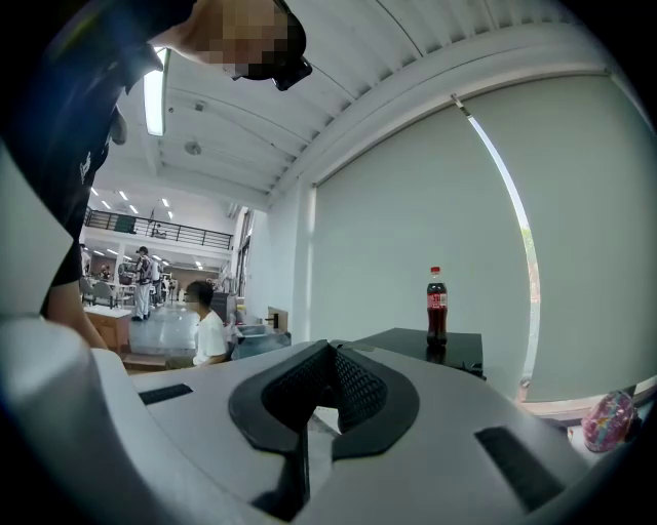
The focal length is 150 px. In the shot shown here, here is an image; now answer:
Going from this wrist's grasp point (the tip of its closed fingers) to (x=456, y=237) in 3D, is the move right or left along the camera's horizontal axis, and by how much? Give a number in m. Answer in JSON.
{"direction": "right", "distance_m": 0.694}

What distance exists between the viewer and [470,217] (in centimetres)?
64.9

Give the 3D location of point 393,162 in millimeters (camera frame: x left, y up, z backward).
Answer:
(-501, 810, -1051)

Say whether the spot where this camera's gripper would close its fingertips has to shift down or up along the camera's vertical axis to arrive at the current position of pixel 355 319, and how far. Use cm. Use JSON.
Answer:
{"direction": "down", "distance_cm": 36.9}

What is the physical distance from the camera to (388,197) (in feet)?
3.482

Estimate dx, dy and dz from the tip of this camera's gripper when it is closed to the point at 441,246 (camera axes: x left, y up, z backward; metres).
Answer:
(-0.634, 0.154, -0.655)

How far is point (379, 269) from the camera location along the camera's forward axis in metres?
1.055

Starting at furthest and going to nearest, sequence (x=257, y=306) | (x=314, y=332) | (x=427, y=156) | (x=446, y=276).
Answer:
(x=257, y=306), (x=314, y=332), (x=427, y=156), (x=446, y=276)

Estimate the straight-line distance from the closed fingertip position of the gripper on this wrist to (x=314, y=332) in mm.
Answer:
1521

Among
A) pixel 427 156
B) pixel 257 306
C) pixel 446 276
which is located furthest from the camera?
pixel 257 306

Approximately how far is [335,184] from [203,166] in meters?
2.052

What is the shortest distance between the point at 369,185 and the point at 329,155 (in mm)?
651

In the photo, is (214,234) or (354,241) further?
(214,234)

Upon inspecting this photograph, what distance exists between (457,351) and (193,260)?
6.747 meters

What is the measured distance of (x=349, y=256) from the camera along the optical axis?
1275mm

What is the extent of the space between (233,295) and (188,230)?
431.8 centimetres

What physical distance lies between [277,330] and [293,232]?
107.8 centimetres

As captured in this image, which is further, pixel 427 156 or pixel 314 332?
pixel 314 332

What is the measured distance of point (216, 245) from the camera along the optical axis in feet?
16.503

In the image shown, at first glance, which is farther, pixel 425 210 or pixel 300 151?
pixel 300 151

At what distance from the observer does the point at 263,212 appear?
2848 millimetres

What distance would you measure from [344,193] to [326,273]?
80.1 centimetres

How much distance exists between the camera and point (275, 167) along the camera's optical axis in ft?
6.359

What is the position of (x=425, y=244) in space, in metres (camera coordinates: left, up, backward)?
(-0.565, 0.119, -0.836)

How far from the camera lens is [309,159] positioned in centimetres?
160.1

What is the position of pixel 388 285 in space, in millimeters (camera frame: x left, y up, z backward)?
(-383, -140, -983)

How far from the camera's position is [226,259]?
203.78 inches
